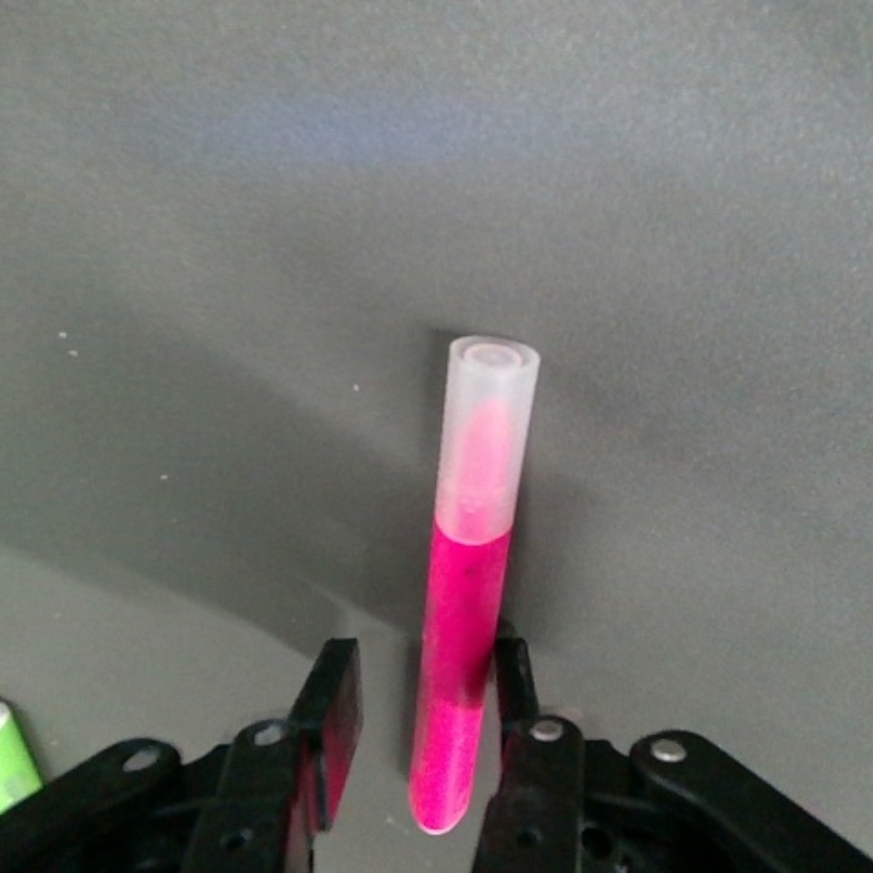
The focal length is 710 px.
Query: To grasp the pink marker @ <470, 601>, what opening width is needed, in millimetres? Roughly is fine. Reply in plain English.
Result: The breadth of the pink marker @ <470, 601> is about 15 millimeters.
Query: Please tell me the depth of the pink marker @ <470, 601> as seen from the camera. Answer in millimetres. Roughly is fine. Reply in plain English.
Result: The pink marker @ <470, 601> sits 141 millimeters from the camera.
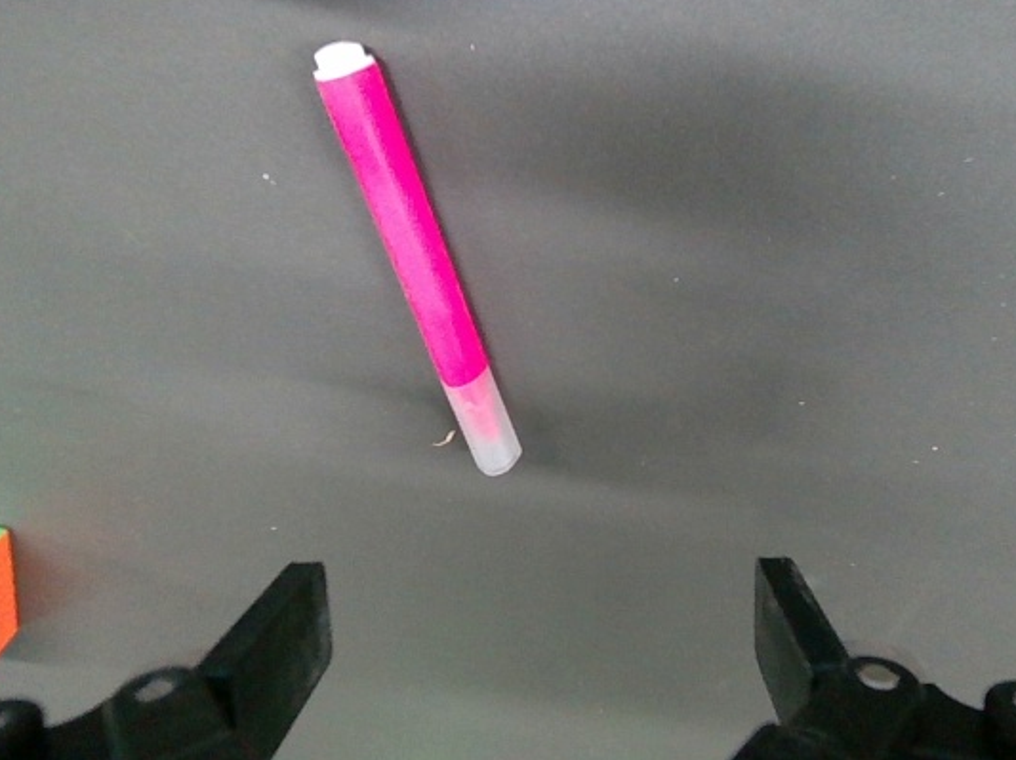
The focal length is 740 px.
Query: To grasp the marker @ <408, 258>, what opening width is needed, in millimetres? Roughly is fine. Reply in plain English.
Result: The breadth of the marker @ <408, 258> is about 15 millimeters.
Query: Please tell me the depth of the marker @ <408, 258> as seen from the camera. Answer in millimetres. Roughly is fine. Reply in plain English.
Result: The marker @ <408, 258> sits 199 millimeters from the camera.
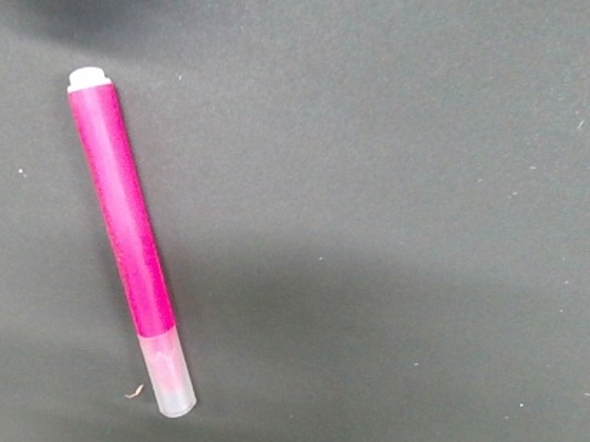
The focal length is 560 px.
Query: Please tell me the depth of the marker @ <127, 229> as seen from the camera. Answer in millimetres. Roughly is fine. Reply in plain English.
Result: The marker @ <127, 229> sits 199 millimeters from the camera.
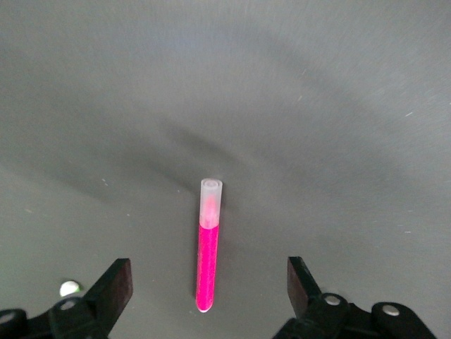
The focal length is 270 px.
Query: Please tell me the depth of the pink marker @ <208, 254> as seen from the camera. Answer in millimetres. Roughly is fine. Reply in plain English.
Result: The pink marker @ <208, 254> sits 223 millimeters from the camera.
